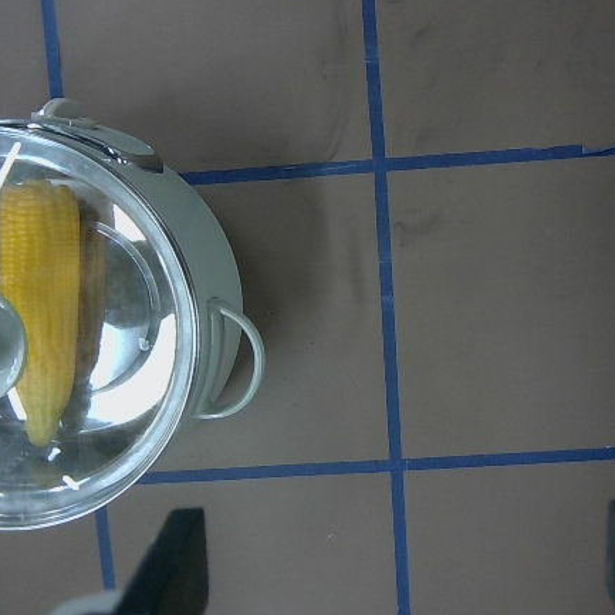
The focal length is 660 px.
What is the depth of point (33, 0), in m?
0.493
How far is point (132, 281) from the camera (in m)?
0.404
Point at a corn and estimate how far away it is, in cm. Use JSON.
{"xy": [39, 239], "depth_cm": 40.8}
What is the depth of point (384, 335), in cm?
51.4
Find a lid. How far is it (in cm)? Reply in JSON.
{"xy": [44, 308], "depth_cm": 40.6}
